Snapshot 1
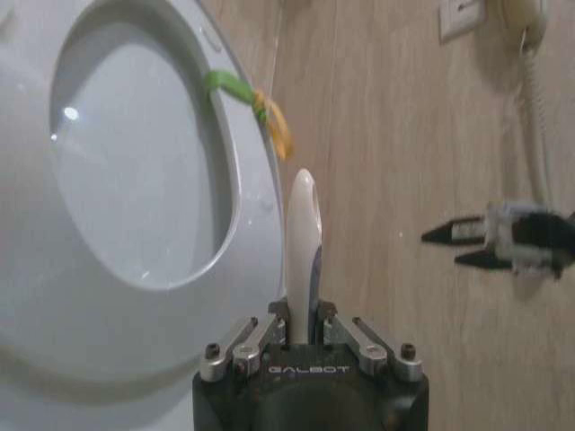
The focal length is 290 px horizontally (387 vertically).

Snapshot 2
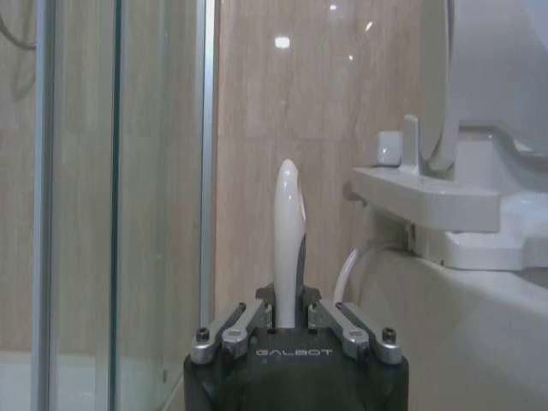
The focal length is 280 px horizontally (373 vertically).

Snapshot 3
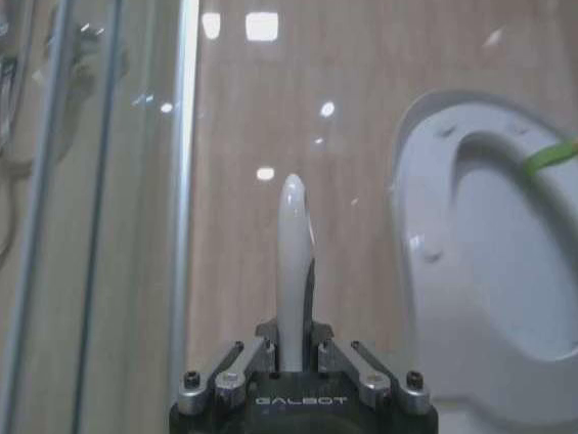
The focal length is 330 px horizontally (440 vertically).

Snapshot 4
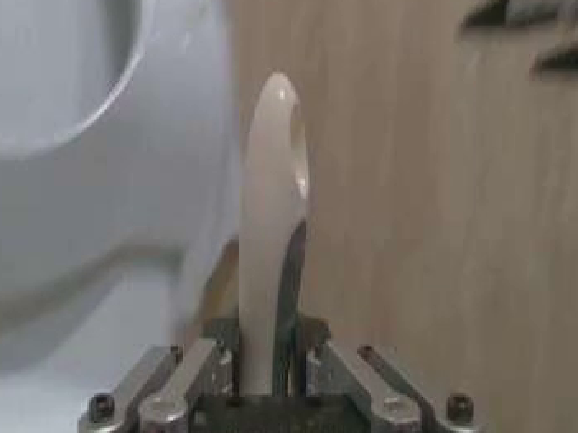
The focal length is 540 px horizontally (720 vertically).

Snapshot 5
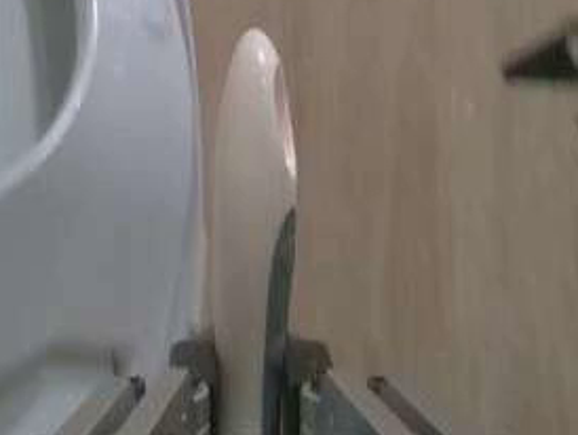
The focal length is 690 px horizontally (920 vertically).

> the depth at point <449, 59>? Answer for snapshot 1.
approximately 65.7 cm
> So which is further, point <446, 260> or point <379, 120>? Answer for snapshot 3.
point <379, 120>
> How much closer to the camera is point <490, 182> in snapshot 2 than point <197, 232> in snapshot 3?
40.5 cm
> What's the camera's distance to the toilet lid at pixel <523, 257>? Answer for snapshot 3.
approximately 57.0 cm
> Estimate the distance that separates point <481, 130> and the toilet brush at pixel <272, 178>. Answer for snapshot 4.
approximately 50.0 cm
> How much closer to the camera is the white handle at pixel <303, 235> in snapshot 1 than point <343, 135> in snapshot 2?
51.0 cm
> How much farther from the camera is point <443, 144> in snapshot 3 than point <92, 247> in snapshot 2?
26.9 cm
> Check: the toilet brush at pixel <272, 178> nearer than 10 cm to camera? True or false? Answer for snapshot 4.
false
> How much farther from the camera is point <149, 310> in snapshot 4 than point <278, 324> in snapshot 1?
21.1 cm
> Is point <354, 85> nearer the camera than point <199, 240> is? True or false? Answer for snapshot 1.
false
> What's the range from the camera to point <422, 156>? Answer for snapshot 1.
approximately 63.6 cm
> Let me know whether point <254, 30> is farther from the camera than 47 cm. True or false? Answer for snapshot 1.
true
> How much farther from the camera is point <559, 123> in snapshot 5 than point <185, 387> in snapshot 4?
48.8 cm
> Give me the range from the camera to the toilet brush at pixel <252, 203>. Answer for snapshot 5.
approximately 17.4 cm
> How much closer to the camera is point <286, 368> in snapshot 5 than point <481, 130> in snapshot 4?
43.8 cm
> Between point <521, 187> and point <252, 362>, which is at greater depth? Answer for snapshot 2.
point <521, 187>
